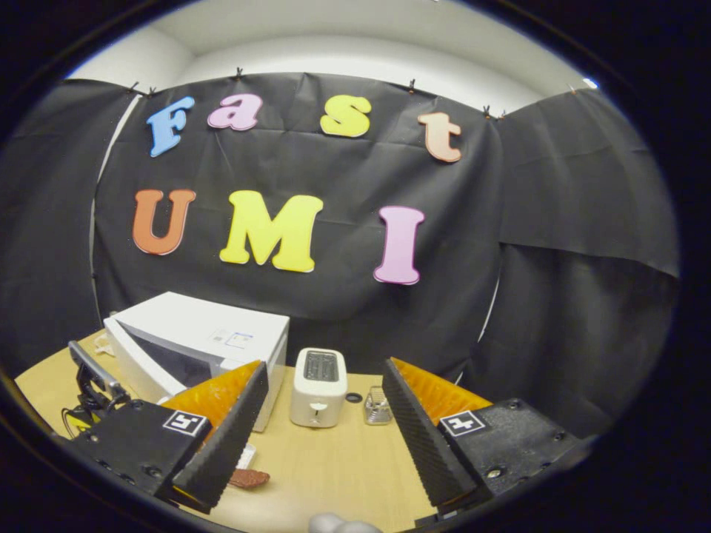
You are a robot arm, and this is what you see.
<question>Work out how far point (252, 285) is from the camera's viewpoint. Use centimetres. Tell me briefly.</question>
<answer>Estimated at 80.6 centimetres.</answer>
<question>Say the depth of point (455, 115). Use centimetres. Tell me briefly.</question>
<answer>About 77.3 centimetres from the camera.</answer>
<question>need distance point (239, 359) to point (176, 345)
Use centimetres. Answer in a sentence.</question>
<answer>My estimate is 14.3 centimetres.</answer>
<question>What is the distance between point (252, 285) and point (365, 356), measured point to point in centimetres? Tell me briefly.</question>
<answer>Roughly 52.8 centimetres in a straight line.</answer>
